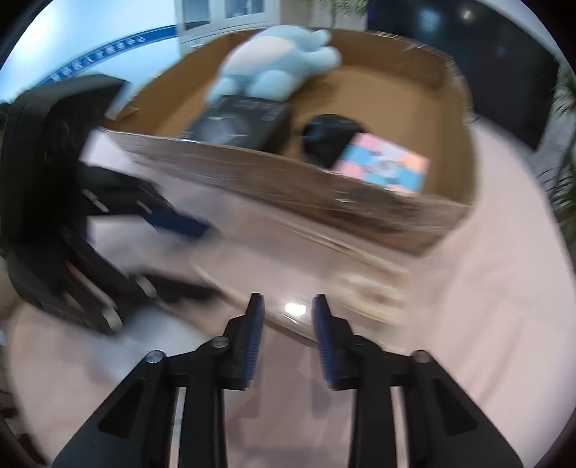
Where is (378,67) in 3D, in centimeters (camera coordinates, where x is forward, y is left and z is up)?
(27.2, -15.9, 29.5)

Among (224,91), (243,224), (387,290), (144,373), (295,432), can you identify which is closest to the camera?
(144,373)

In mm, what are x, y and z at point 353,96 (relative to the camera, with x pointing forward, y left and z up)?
(250, -93, 197)

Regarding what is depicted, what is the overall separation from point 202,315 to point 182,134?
0.171 m

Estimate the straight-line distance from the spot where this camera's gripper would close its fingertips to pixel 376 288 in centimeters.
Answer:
6.5

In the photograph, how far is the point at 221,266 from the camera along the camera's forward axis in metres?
0.162

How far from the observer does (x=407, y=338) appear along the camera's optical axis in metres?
0.122

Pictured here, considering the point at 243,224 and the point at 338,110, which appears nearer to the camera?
the point at 243,224

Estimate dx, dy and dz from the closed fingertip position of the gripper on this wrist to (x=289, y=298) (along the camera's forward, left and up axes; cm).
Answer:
(1.6, -0.2, -0.2)

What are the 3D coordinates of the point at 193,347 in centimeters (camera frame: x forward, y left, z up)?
(13.2, 6.3, -7.3)

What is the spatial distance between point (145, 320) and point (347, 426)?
0.161m

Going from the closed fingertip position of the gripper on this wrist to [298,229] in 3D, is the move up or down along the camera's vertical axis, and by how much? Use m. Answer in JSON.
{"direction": "up", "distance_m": 0.046}

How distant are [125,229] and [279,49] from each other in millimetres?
265

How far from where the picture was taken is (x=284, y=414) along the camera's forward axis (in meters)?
0.106

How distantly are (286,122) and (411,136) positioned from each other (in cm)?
14.6

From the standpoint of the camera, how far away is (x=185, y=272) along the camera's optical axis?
16.2 cm

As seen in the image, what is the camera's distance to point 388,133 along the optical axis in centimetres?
21.5

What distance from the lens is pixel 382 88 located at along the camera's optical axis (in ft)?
0.835

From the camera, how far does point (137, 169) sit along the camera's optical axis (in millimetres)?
250

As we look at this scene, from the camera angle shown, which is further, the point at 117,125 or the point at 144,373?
the point at 117,125

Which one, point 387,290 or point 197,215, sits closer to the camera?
point 387,290

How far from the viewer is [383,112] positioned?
0.231 metres

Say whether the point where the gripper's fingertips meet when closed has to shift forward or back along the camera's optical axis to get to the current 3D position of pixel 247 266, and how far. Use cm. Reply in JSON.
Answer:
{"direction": "forward", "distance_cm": 3.1}

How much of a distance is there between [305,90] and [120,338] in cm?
35.7

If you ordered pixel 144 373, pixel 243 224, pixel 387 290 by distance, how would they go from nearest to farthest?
pixel 144 373
pixel 387 290
pixel 243 224

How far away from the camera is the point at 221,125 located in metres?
0.186

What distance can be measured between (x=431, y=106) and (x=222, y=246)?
336mm
